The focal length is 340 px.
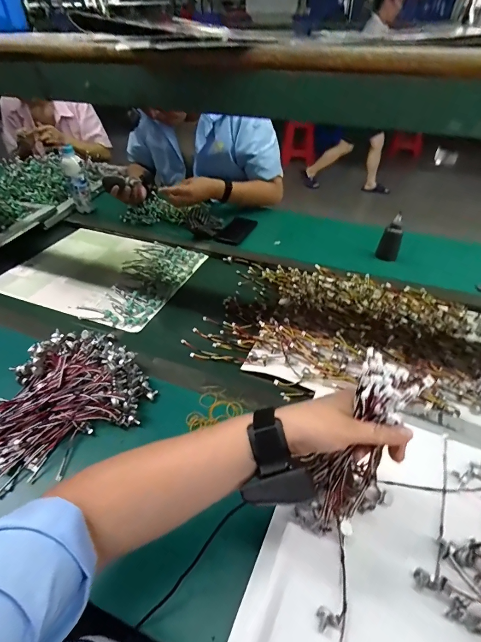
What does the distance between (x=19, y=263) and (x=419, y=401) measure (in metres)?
0.99

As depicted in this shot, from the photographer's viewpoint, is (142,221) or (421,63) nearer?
(421,63)

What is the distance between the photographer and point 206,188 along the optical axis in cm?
101.0

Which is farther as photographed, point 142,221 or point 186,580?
point 142,221

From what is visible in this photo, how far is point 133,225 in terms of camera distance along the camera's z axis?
108.8 cm

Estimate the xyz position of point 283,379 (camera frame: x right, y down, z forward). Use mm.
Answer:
(76, 104, 604)

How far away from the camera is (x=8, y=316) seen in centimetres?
74.5

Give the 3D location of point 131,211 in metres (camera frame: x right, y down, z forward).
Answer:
(-0.352, -0.353, 1.102)

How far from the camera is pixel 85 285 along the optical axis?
2.796 ft

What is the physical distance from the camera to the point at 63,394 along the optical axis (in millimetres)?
530

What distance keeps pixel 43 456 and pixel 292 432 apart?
39.0 centimetres

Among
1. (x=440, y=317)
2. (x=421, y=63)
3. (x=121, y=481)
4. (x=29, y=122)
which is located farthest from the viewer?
(x=29, y=122)

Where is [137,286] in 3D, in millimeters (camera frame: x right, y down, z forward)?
(-256, -86, 845)

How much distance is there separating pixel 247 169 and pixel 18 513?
108.1cm

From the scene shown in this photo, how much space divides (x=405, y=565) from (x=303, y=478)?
0.21 m

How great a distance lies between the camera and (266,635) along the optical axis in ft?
1.15

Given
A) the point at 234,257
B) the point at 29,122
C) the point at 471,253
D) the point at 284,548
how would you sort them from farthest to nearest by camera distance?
the point at 29,122
the point at 471,253
the point at 234,257
the point at 284,548

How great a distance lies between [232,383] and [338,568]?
1.012 ft

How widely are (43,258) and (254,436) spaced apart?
0.86 metres

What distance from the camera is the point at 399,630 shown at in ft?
1.21

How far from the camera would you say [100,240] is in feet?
3.31

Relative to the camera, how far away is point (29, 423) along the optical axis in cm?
50.7

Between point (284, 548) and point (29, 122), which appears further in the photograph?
point (29, 122)
